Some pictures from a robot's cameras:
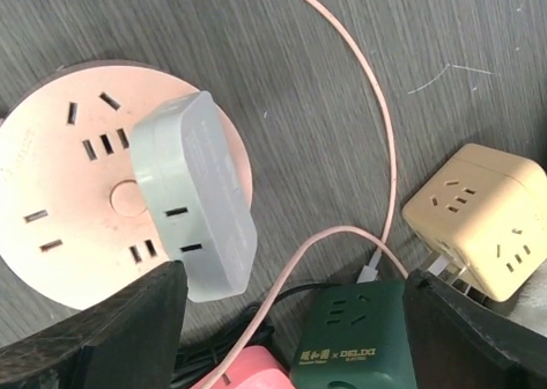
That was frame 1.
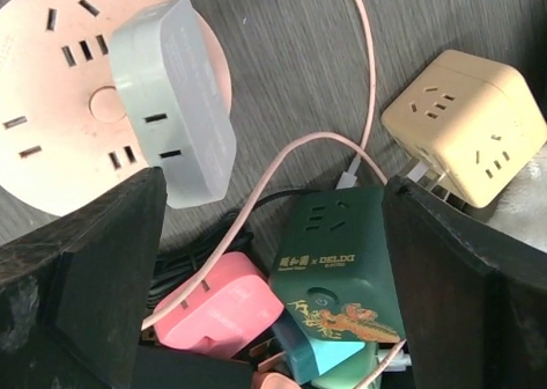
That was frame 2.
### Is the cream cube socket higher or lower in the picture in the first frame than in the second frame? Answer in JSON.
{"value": "lower"}

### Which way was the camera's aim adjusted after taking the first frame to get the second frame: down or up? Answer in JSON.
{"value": "down"}

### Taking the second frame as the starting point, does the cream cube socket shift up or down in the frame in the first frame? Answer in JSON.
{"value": "down"}

